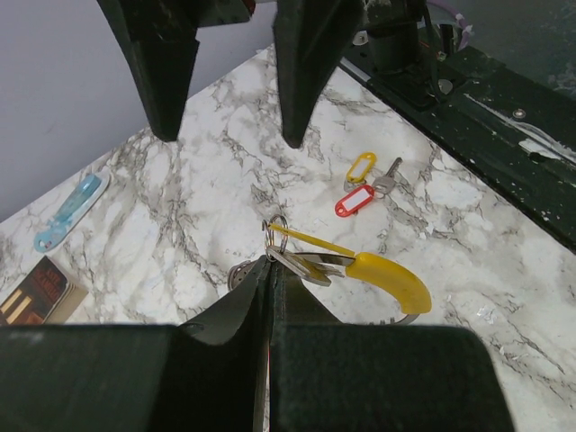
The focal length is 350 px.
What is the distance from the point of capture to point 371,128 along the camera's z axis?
1.479 ft

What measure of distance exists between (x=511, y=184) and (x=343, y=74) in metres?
0.295

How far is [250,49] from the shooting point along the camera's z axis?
2.262 ft

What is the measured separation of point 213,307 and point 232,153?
17.96 inches

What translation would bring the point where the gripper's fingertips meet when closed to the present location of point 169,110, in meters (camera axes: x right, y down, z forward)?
(-0.058, -0.078, 0.039)

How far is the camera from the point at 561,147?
13.48 inches

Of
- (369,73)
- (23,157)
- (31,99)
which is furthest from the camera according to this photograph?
(23,157)

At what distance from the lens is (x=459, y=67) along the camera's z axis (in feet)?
1.464

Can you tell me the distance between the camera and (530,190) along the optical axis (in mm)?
335

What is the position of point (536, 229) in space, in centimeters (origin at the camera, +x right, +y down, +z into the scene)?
(22.0, 0.8, 31.3)

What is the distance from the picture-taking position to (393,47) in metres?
0.442

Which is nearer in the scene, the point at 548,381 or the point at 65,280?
the point at 548,381

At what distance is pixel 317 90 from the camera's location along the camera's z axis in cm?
16.3

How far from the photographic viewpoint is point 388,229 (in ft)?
1.203

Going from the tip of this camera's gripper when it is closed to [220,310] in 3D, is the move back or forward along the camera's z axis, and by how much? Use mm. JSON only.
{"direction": "back", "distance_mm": 62}

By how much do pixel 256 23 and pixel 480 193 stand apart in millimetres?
532

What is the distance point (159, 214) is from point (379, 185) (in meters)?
0.313

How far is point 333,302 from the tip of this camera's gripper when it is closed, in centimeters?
21.2

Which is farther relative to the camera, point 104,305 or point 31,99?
point 31,99

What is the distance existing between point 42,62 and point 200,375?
2.336 ft

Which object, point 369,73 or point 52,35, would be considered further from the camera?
point 52,35

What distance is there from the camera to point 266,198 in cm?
45.2

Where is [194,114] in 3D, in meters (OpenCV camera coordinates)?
(-0.171, -0.188, 0.622)

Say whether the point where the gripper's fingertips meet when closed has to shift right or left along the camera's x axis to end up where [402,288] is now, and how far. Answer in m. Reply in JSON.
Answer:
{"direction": "right", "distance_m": 0.061}

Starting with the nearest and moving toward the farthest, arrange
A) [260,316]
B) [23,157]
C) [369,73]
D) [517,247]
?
[260,316] → [517,247] → [369,73] → [23,157]

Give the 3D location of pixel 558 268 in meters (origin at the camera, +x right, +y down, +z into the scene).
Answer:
(0.223, 0.040, 0.291)

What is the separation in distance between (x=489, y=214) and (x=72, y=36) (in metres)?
0.654
